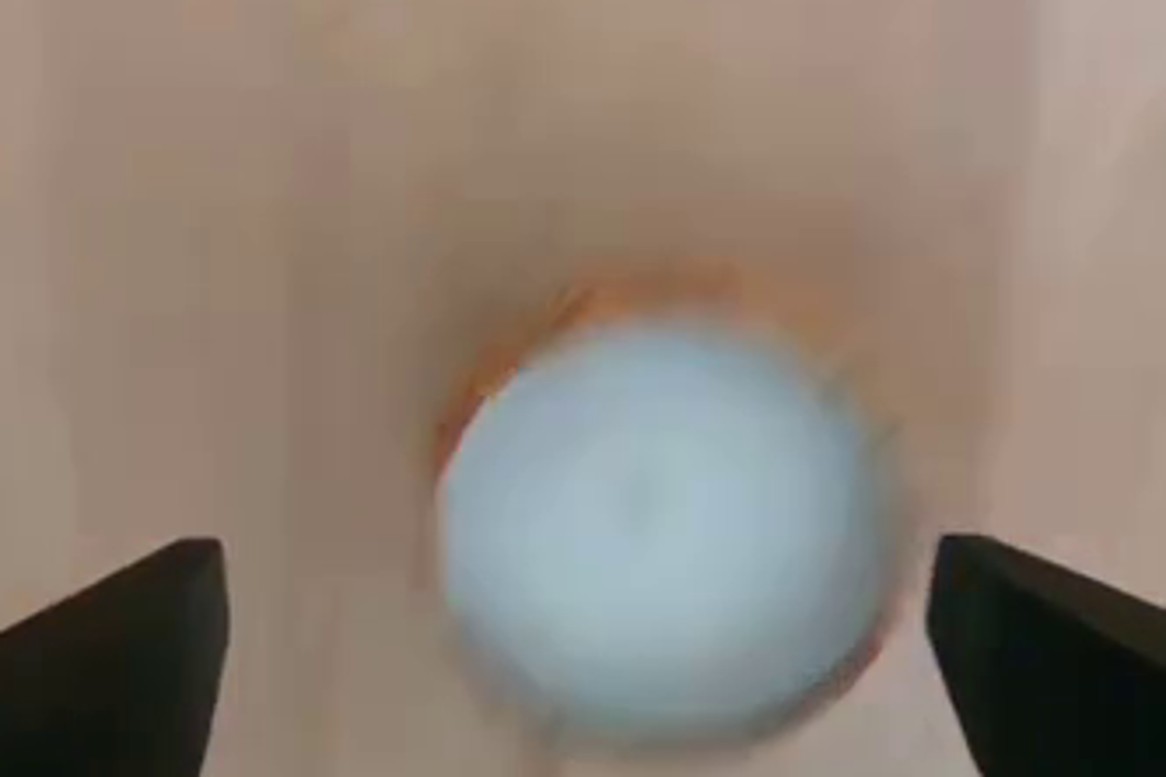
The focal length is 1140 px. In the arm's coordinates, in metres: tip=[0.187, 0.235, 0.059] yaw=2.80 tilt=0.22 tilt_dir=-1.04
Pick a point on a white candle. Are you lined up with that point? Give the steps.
White candle: at (667, 530)
Where the gripper would land: (599, 478)
Gap right in the image ≈ 0.008 m
Gap up in the image ≈ -0.007 m
Image right, in the arm's axes = (cos(yaw), sin(yaw)) = (cos(2.80), sin(2.80)) = (-0.942, 0.335)
Image up, in the arm's axes = (-sin(yaw), cos(yaw)) = (-0.335, -0.942)
Move = gap right · image right + gap up · image up = 0.008 · (-0.942, 0.335) + (-0.007) · (-0.335, -0.942) = (-0.005, 0.009) m
New position = tip + move = (0.187, 0.235) + (-0.005, 0.009) = (0.182, 0.244) m
Distance to move = √((-0.005)² + 0.009²) = 0.010 m
Lined up (within 0.02 m)? 0.010 < 0.02, so yes
